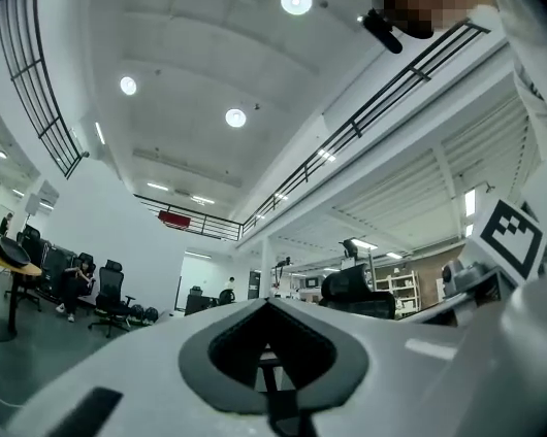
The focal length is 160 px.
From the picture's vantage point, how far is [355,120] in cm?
227.9

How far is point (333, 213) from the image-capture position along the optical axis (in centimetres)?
269.1

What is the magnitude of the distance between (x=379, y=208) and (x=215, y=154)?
5.532 metres

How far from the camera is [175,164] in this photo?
5.758 m

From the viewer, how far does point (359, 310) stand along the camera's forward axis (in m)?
0.575

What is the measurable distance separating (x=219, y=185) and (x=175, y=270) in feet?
15.796

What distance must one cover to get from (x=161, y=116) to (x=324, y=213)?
576.7 centimetres

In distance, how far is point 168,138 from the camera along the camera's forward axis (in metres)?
4.706

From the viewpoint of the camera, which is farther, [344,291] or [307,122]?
[307,122]

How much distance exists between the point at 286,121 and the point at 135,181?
26.296ft

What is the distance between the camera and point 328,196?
214.7cm

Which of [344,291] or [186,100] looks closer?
[344,291]

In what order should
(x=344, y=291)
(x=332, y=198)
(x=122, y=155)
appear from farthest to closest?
(x=122, y=155)
(x=332, y=198)
(x=344, y=291)

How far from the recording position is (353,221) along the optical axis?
2.993 m

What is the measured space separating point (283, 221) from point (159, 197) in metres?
8.162

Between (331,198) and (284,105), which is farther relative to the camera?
(284,105)

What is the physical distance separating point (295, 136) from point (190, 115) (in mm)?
3408

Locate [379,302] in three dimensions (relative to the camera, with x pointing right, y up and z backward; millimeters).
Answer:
(430, -332, -519)

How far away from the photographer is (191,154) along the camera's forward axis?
5401mm

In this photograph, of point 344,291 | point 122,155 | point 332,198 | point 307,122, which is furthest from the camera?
point 122,155

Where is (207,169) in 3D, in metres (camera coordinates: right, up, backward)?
(-2.749, 2.107, -6.133)

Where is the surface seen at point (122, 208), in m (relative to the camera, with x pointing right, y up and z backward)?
(-3.461, 0.262, -2.678)

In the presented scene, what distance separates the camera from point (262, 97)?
3.763 m
